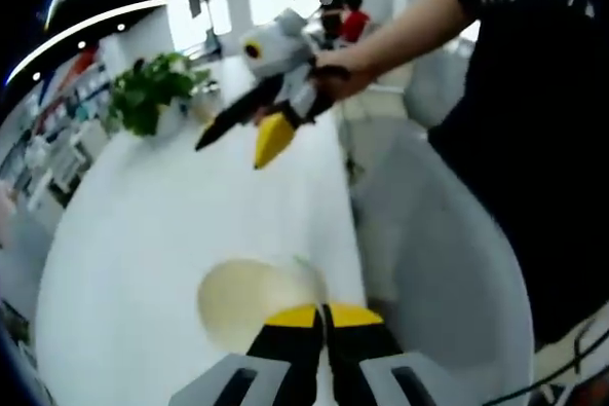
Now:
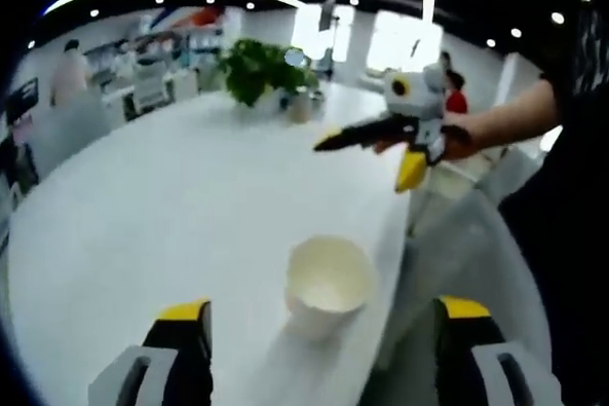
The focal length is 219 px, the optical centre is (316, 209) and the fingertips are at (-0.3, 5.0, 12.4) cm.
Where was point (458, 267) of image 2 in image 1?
[408, 213]
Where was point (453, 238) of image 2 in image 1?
[394, 183]
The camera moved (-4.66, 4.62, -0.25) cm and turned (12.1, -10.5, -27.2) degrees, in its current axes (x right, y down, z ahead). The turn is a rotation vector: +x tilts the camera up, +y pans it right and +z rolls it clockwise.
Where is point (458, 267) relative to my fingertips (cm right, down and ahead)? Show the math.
Match in image 1: (408, 213)
Lens distortion: too large to triangulate
Estimated depth ≈ 22.8 cm
Right of the camera ≈ 17.9 cm
Down from the camera ≈ 7.3 cm
From the fingertips = (right, down, depth) − fingertips = (17.9, 7.3, 22.8) − (-0.3, 5.0, 12.4) = (18.2, 2.3, 10.4) cm
Would closing now pinch that exact spot? no
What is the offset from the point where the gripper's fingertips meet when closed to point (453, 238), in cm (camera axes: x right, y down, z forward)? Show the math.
Match in image 1: (394, 183)
Lens distortion: too large to triangulate
Estimated depth ≈ 26.3 cm
Right of the camera ≈ 19.2 cm
Down from the camera ≈ 4.1 cm
From the fingertips = (right, down, depth) − fingertips = (19.2, 4.1, 26.3) − (-0.3, 5.0, 12.4) = (19.5, -0.9, 13.9) cm
Would closing now pinch that exact spot? no
